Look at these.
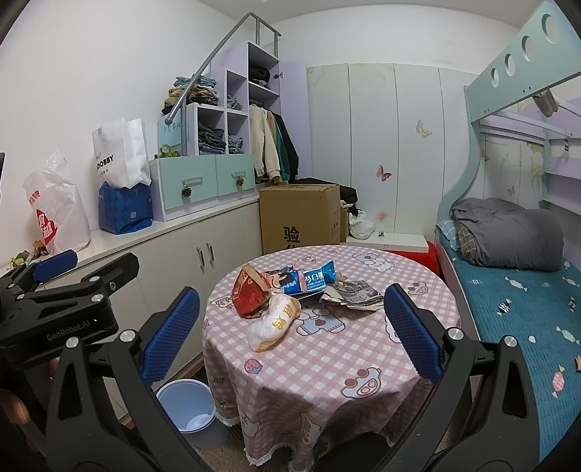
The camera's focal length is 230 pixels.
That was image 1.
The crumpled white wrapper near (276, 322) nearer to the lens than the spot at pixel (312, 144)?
yes

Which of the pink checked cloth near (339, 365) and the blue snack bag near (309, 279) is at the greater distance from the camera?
blue snack bag

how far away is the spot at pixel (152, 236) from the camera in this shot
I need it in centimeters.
79.1

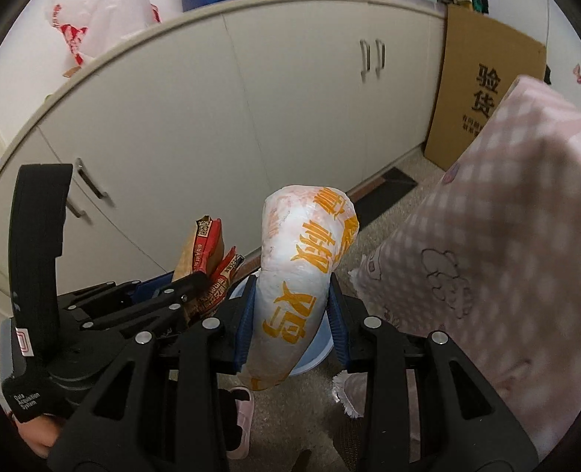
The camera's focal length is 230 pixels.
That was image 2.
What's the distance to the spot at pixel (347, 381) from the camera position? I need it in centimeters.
27.7

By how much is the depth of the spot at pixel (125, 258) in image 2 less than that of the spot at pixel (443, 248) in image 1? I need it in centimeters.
92.2

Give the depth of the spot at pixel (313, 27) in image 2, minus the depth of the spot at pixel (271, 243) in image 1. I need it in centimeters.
-115.8

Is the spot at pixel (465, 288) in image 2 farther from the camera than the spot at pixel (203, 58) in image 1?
no

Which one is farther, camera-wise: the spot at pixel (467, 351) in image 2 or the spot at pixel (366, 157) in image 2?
spot at pixel (366, 157) in image 2

